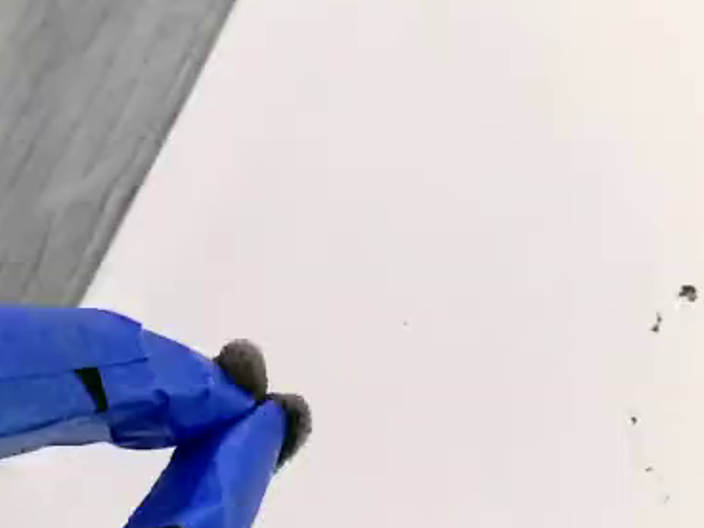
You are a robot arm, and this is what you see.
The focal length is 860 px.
> Given the surface at (163, 232) and the surface at (601, 22), return the one closer to the camera.
The surface at (601, 22).
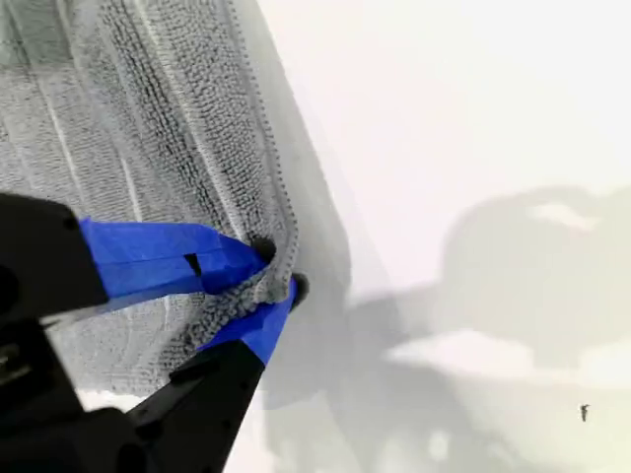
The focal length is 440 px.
> Given the surface at (403, 371) and the surface at (608, 325), return the one closer to the camera.
The surface at (608, 325).
